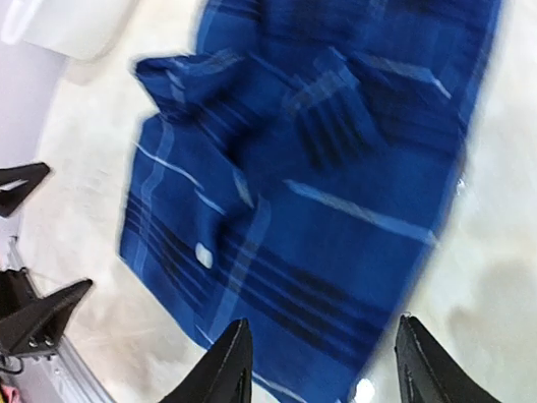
Prompt: What advance is still needed to bring the fingertips level with the plaid cloth at pixel (296, 166) (cm)?
Response: 12.3 cm

Prompt: distance from camera to the white button at pixel (203, 255) (cm)?
Response: 22.6 cm

Prompt: Exercise: find the lateral displacement from the fingertips to the white button at pixel (203, 255). Give it in cm.
Response: left by 8.1 cm

Prompt: How far to the side of the end effector does the plaid cloth at pixel (296, 166) lie (cm)?
Response: left by 1.5 cm

